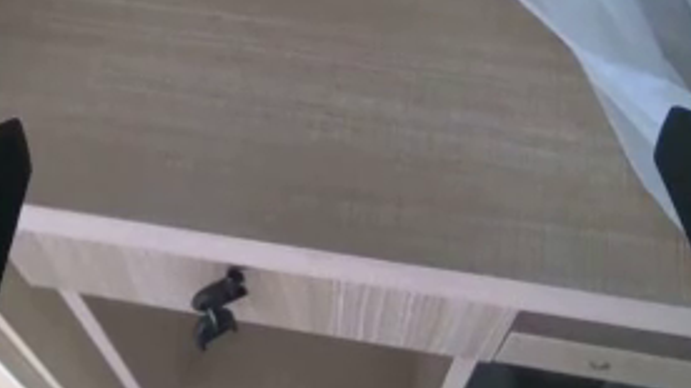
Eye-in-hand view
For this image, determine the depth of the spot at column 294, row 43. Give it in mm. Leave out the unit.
406
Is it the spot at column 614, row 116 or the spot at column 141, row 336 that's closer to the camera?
spot at column 614, row 116
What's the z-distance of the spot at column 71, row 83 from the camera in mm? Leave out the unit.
389
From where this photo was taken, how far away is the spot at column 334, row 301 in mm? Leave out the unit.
423
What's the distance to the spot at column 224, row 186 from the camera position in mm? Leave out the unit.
367
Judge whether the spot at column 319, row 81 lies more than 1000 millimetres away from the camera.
no
